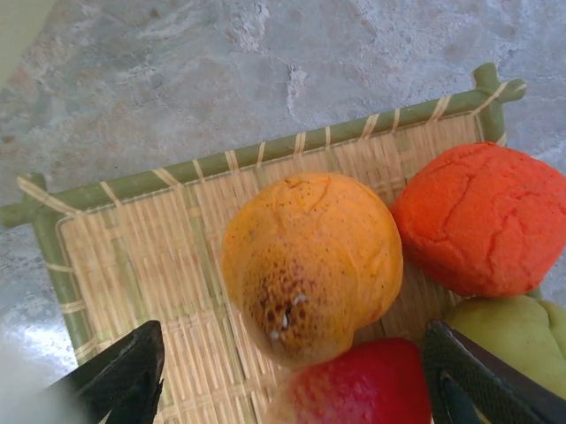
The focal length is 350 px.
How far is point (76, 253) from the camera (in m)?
0.143
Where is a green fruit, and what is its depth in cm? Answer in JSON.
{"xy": [508, 340], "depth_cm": 11.7}
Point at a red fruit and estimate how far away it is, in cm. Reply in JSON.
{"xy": [354, 393], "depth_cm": 12.3}
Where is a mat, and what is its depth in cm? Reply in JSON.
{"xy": [132, 265], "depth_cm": 15.1}
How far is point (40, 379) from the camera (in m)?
0.156
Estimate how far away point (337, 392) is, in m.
0.123
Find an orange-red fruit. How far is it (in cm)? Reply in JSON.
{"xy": [482, 221], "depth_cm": 11.2}
